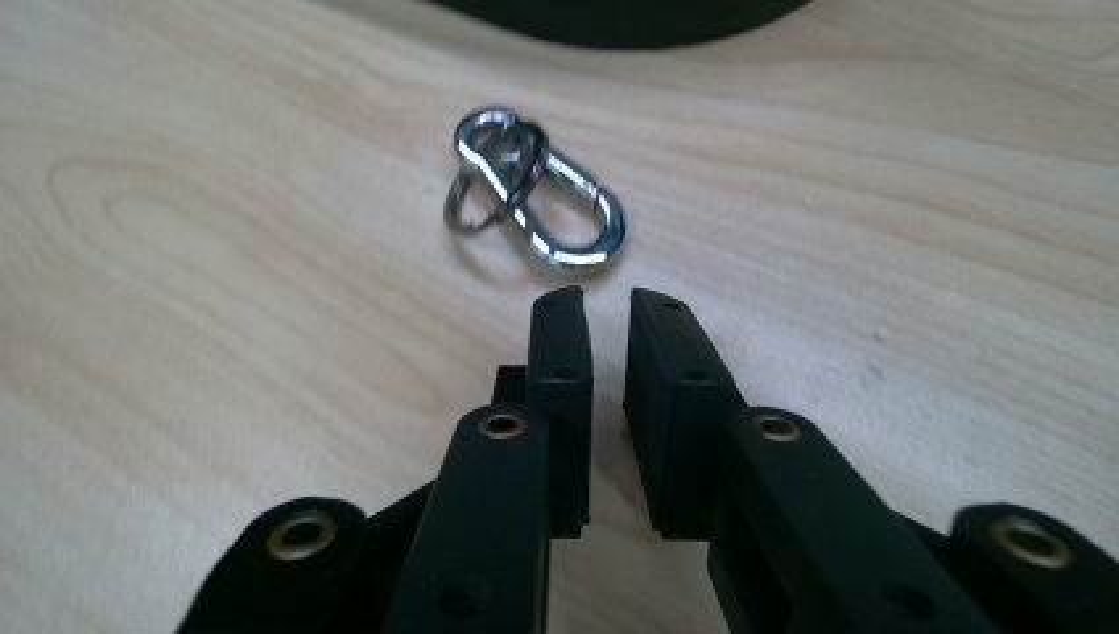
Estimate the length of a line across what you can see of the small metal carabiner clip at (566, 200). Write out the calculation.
Physical span ≈ 4.0 cm
Edge pixels: (464, 164), (623, 220)
Apparent span = √((623 − 464)² + (220 − 164)²) = 169 px
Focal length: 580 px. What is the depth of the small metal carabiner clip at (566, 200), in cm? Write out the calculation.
Distance = focal length × physical span / apparent span = 580 × 4.0 / 169 = 13.7 cm
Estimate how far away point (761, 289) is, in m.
0.123
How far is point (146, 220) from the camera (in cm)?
14.0
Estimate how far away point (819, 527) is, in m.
0.055
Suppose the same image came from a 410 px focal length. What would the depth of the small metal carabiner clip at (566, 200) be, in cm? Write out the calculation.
Distance = focal length × physical span / apparent span = 410 × 4.0 / 169 = 9.7 cm
